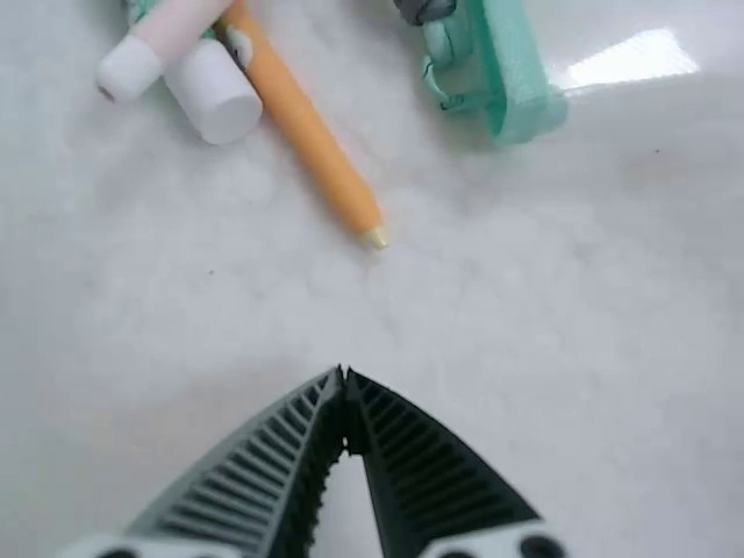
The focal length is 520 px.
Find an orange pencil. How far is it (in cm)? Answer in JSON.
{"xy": [305, 127], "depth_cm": 15.3}
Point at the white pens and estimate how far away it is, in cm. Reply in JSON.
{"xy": [174, 70], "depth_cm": 14.8}
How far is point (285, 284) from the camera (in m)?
0.151
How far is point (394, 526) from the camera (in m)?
0.085
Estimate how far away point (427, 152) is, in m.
0.159
